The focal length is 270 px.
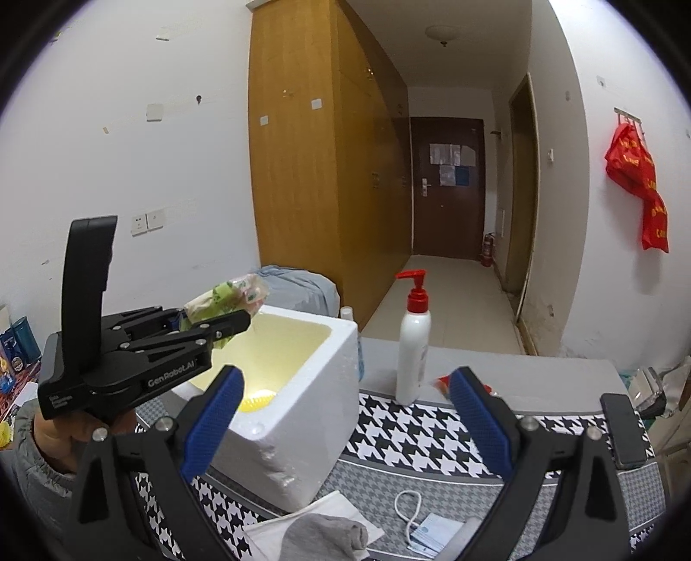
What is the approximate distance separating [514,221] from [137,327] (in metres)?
2.825

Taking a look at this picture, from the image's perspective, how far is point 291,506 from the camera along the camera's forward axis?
19.6 cm

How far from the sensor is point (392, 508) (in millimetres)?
215

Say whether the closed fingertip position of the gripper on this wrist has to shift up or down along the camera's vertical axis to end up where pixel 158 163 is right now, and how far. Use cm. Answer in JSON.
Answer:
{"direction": "up", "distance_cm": 63.2}

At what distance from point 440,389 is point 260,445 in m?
0.323

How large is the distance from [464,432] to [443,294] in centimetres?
236.6

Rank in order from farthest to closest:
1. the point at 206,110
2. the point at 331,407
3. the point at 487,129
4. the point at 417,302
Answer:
the point at 487,129 > the point at 206,110 > the point at 417,302 > the point at 331,407

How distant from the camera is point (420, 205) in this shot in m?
3.517

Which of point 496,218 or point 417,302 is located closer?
point 417,302

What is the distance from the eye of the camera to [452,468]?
0.253 m

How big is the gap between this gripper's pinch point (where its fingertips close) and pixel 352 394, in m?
0.188

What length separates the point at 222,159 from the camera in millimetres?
1229

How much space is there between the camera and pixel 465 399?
0.302ft

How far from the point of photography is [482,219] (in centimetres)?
324.6

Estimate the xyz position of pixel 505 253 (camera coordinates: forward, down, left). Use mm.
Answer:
(2497, -445, -1743)

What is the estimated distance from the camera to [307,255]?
1.551m

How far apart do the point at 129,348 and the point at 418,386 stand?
354mm

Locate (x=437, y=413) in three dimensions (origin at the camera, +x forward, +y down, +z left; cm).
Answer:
(34.2, 17.5, -13.3)

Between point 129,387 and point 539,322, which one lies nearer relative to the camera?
point 129,387

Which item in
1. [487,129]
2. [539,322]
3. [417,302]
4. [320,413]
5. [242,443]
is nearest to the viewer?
[242,443]

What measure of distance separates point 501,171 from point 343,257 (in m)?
2.552

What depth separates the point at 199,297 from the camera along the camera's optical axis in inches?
7.53

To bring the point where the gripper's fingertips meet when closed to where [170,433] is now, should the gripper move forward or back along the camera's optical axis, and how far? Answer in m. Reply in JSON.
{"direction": "back", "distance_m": 0.069}

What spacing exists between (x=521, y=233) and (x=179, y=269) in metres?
2.809

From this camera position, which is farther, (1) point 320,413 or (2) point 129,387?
(1) point 320,413

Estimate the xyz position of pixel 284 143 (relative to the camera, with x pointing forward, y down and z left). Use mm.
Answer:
(1315, -859, 351)

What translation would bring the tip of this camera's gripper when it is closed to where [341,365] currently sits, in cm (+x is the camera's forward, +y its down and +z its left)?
(12.7, 3.5, 0.5)
